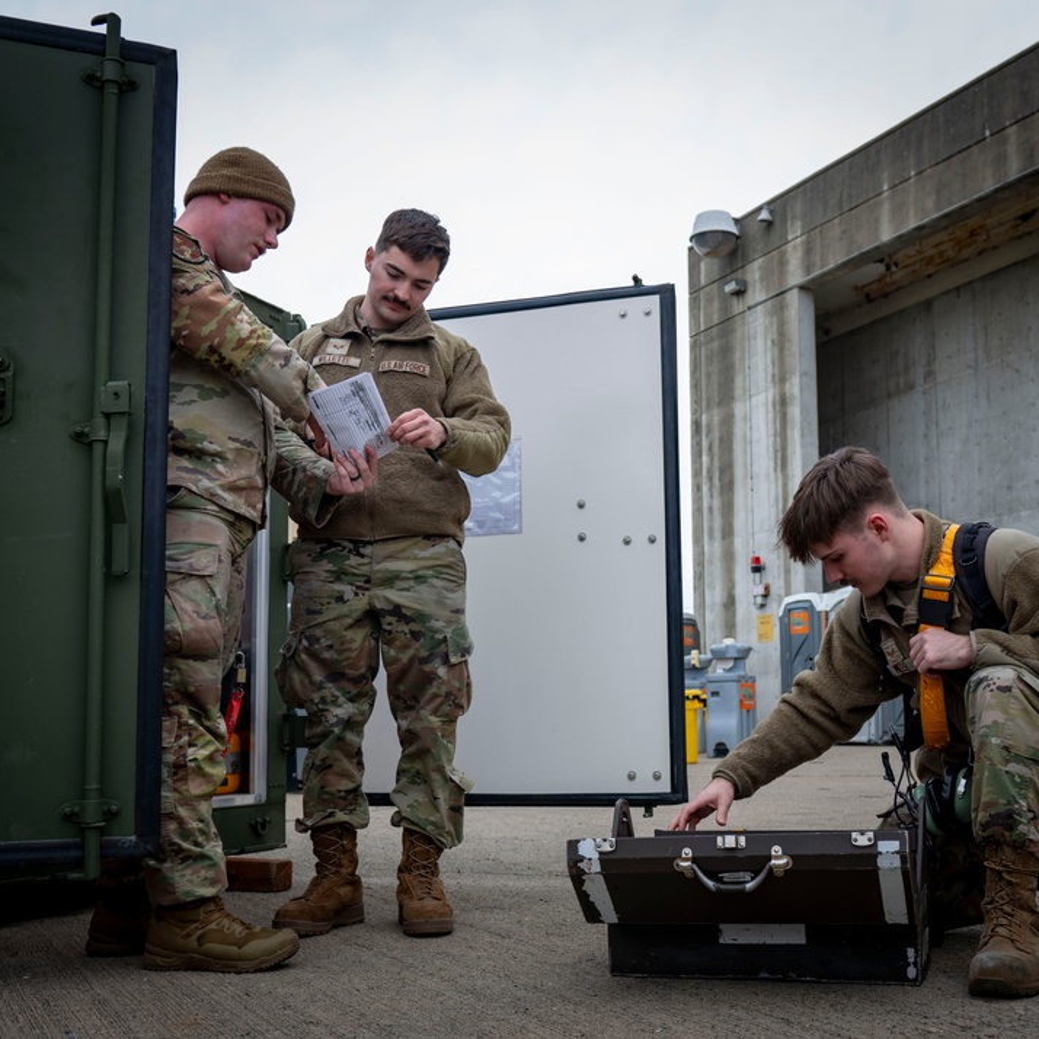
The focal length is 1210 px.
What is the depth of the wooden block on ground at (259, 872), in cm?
355.1
